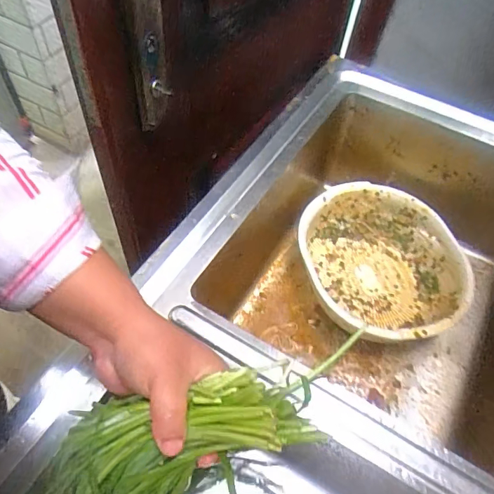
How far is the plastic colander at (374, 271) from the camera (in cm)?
79.2
